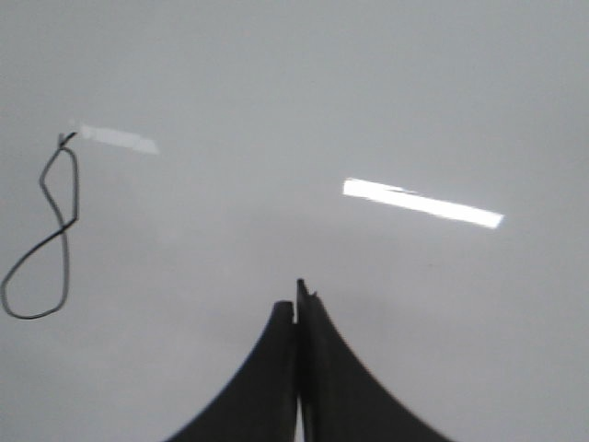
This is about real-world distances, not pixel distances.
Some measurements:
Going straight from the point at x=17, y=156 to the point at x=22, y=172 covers 1.5 cm.
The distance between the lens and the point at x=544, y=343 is 31.2 cm.
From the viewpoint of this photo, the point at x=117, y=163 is 38.1 cm away.
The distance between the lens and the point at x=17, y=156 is 40.0 cm.
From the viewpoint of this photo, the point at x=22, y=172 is 39.9 cm away.
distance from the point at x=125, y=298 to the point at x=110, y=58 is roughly 20.1 cm
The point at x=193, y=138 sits 36.7 cm from the camera.
